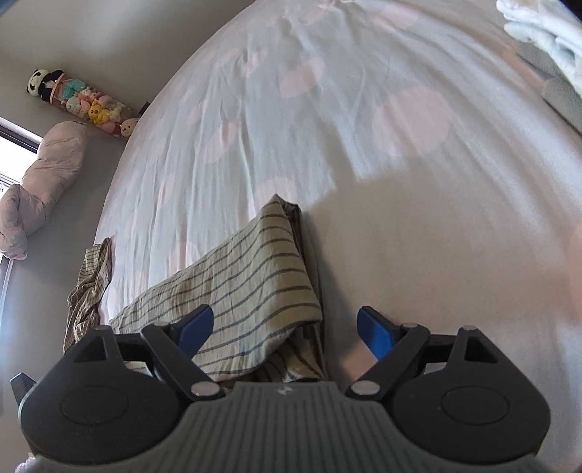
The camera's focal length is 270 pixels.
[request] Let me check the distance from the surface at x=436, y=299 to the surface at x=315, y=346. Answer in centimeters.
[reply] 7.6
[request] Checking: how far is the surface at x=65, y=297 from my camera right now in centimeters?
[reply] 123.0
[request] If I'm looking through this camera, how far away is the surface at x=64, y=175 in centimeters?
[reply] 131.3
